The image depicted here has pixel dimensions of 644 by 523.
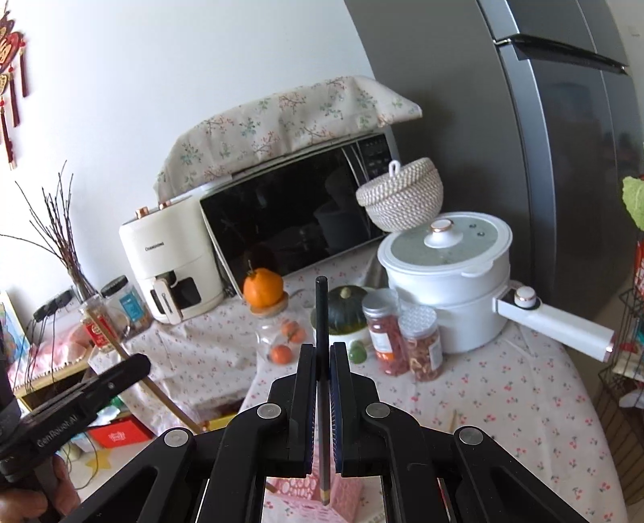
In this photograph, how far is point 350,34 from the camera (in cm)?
80.5

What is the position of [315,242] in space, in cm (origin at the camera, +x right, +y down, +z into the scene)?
(-1.9, -6.6, 70.1)

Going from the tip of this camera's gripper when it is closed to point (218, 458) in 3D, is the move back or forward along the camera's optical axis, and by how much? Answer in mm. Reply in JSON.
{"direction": "back", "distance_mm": 70}

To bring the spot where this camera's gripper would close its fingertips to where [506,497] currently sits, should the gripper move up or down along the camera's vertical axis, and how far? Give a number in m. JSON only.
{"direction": "down", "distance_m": 0.021}

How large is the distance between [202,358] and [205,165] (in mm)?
495

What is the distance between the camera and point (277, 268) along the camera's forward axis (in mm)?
693

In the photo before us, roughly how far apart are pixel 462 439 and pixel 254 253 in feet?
2.085

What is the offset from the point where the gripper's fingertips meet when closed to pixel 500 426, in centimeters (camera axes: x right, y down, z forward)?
(24.8, 18.3, 19.5)

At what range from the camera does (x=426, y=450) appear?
6.2 cm

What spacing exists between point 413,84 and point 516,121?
0.360m

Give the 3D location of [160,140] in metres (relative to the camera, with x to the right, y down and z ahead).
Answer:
(-0.527, -0.422, 0.795)

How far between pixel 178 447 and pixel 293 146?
619 mm

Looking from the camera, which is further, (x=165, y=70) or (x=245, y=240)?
(x=165, y=70)

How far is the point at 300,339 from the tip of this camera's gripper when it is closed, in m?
0.535

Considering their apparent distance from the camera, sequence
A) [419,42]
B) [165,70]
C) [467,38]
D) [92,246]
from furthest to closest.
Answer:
[92,246] > [165,70] > [419,42] > [467,38]

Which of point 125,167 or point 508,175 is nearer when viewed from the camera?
point 508,175

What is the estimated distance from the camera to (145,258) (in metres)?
0.649

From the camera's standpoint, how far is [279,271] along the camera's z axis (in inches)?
27.34

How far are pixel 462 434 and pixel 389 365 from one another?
0.437 metres

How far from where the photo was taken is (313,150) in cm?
62.0

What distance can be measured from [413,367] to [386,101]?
0.546 metres

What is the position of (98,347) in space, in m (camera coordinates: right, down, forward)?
(-0.666, 0.227, 0.674)

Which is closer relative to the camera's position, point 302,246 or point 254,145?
point 254,145

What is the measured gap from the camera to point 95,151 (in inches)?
28.74

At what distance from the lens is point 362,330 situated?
0.513 meters

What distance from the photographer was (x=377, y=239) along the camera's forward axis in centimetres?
78.9

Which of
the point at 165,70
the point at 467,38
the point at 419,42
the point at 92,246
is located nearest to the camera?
the point at 467,38
